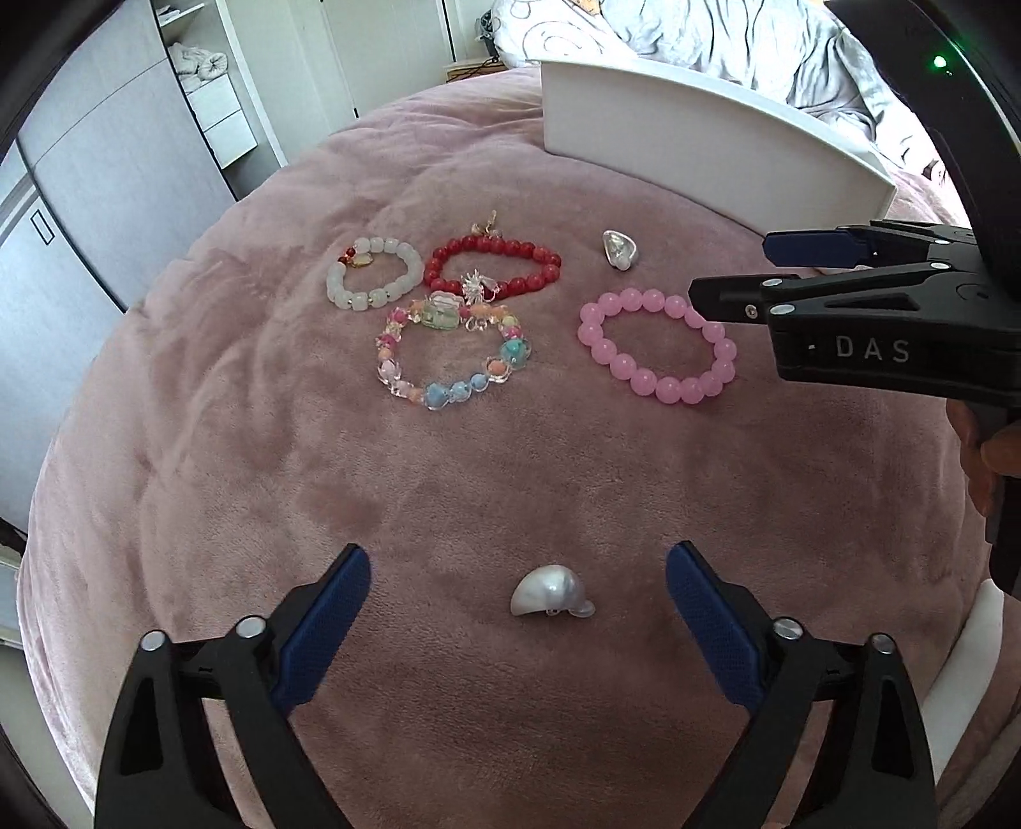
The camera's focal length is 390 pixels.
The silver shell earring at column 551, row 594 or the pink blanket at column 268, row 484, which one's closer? silver shell earring
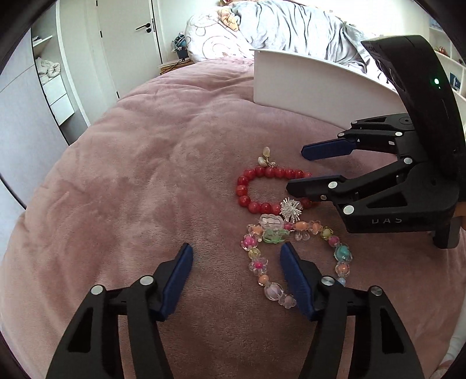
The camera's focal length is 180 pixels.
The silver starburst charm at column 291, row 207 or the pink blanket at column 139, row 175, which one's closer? silver starburst charm
